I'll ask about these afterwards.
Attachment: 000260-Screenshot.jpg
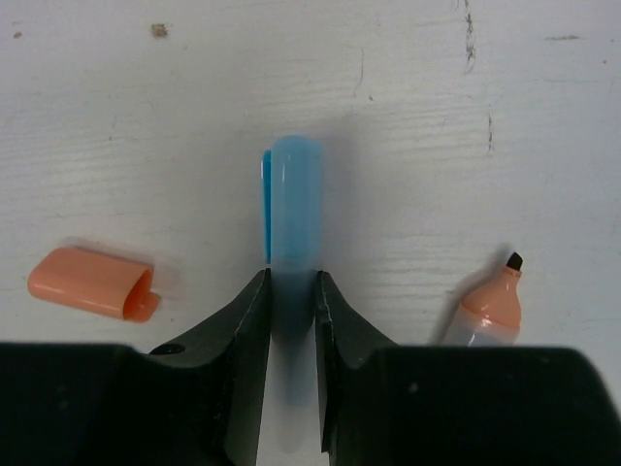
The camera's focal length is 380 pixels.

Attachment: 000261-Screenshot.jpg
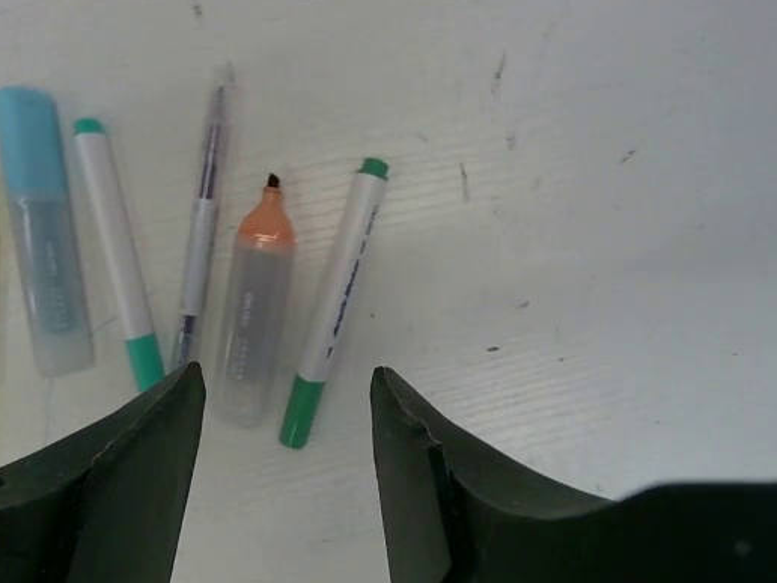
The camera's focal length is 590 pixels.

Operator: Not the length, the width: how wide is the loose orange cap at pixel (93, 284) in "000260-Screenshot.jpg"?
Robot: 23 mm
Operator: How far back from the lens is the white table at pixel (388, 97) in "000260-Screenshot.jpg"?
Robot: 138 mm
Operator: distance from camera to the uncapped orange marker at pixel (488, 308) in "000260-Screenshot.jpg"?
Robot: 139 mm
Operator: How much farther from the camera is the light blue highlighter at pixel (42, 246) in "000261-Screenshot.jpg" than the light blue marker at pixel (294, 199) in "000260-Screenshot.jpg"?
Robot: 111 mm
